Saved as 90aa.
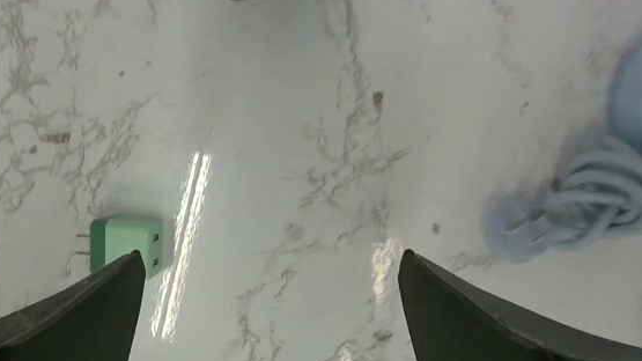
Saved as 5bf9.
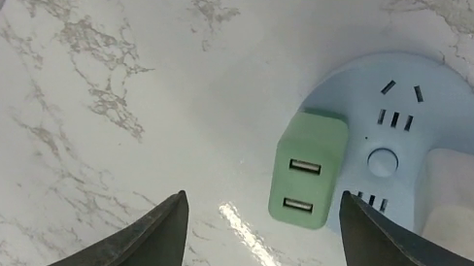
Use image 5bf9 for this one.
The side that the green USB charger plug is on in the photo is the right.
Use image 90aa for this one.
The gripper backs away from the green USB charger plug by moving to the right.
